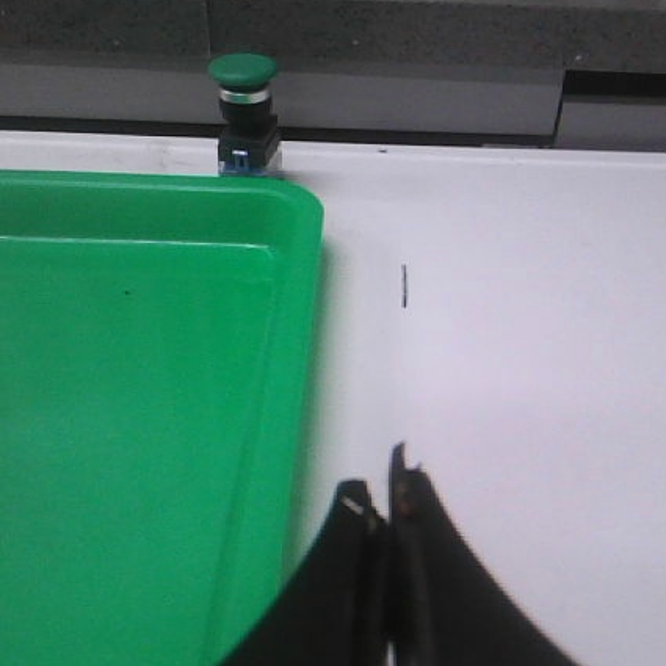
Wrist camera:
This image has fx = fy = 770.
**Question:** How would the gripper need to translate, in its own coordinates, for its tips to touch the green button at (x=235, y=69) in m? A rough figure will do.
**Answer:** left 0.08 m, up 0.05 m, forward 0.34 m

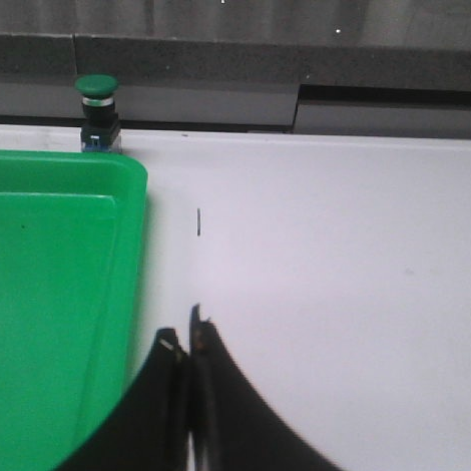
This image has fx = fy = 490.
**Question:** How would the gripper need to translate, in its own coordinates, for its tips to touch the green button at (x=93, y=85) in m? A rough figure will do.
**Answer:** left 0.08 m, up 0.04 m, forward 0.34 m

